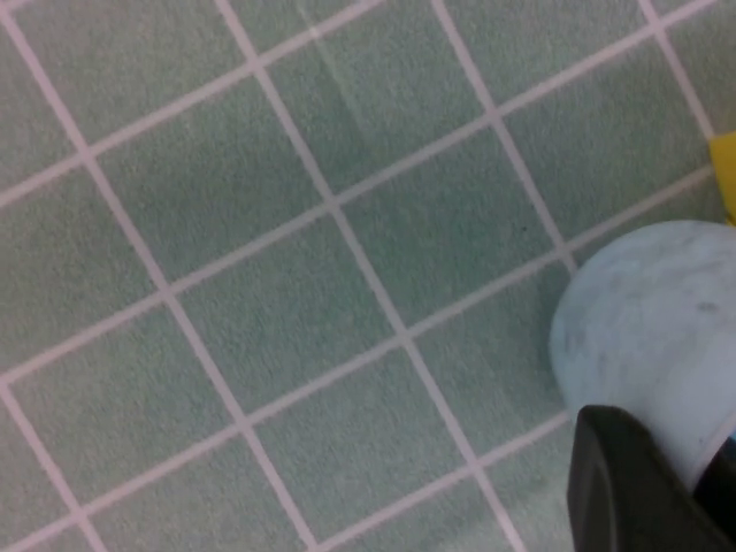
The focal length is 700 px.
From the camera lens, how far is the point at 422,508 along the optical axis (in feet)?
0.708

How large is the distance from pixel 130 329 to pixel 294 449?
61mm

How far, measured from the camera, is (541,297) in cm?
21.6

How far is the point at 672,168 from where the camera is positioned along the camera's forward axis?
0.217 m

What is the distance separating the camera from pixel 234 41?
0.209 metres

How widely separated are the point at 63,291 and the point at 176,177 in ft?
0.155

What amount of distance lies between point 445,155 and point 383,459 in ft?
0.312

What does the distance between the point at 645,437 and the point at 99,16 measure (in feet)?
0.618

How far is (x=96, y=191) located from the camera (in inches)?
8.20

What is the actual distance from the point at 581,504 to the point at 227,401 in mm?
124

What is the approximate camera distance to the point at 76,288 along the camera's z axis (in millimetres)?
209

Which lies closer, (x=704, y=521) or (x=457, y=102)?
(x=704, y=521)

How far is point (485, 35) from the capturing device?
8.41 inches

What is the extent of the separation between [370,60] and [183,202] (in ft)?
0.232

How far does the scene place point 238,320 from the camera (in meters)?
0.211

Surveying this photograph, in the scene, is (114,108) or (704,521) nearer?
(704,521)

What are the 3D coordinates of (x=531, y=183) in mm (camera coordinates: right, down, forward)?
(49, -31, 215)

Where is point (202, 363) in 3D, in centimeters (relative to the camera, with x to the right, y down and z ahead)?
(-5.0, 2.4, 21.1)

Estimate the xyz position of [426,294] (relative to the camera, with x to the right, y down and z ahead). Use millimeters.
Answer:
(17, 3, 214)

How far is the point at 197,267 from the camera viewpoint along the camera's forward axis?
0.210 metres
